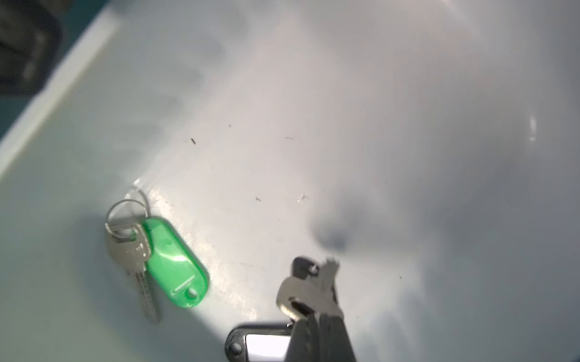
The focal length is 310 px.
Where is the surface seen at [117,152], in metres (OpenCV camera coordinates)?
(-0.077, -0.012, 0.139)

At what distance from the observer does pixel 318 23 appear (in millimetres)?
139

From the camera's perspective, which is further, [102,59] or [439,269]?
[439,269]

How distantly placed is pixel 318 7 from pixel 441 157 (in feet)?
0.28

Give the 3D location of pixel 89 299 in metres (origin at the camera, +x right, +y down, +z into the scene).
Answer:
(-0.095, 0.052, 0.150)

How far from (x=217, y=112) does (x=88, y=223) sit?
0.08 m

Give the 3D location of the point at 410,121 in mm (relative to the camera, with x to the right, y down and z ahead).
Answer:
(57, -26, 142)

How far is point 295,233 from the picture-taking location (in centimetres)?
15.4

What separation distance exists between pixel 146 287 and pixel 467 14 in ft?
0.65

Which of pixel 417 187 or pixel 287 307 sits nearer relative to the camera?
pixel 287 307

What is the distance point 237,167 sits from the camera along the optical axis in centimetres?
15.1

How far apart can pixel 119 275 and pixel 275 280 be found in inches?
3.13

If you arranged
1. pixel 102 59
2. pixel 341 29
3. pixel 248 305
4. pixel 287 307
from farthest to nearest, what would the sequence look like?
pixel 248 305 → pixel 341 29 → pixel 287 307 → pixel 102 59

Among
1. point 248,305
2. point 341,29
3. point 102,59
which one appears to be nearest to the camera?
point 102,59

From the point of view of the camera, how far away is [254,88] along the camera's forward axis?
145 mm

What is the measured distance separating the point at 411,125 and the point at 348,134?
0.097 ft

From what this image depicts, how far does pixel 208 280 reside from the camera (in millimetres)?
161

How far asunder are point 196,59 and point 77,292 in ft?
0.38

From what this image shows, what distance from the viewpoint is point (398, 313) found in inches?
6.01

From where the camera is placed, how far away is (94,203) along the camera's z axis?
149 millimetres

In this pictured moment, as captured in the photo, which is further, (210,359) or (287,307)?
(210,359)

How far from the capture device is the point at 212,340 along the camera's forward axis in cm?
16.6

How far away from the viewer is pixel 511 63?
5.31 inches
